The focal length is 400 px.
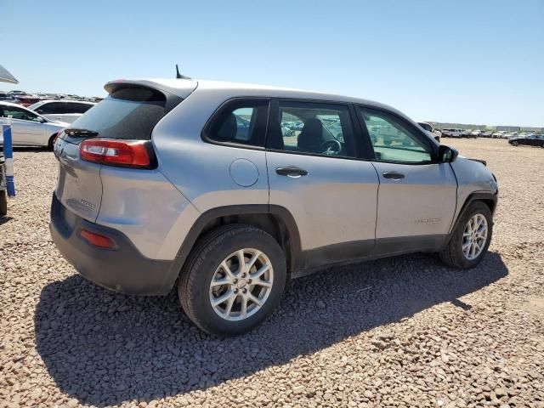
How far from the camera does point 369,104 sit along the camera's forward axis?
3582mm

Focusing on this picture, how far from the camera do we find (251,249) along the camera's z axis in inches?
110

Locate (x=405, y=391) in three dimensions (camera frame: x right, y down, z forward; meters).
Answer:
(0.81, 1.14, 2.44)

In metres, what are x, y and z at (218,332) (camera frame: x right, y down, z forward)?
(-0.38, 0.90, 2.80)

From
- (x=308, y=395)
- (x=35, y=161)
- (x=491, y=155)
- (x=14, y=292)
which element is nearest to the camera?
(x=308, y=395)

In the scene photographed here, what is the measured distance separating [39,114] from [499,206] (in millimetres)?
14253

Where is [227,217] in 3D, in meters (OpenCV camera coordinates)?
(-0.31, 0.09, 2.81)

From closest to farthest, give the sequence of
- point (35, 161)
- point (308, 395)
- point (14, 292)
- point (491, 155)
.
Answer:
point (308, 395) → point (14, 292) → point (35, 161) → point (491, 155)

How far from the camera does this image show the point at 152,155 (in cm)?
245

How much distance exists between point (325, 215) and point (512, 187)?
10.1 m

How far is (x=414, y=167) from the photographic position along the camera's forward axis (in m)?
3.71

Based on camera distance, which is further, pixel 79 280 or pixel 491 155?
pixel 491 155

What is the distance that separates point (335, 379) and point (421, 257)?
267cm

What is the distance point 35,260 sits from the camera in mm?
3938

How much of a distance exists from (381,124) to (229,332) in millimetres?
2267

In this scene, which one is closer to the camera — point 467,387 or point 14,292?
point 467,387

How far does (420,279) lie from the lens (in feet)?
13.5

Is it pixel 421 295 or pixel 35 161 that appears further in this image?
pixel 35 161

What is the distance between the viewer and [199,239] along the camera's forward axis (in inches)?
107

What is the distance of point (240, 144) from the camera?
2.78 m

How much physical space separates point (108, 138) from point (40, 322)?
1.48 m

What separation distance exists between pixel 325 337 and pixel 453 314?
1209 mm

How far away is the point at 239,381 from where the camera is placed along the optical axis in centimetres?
246
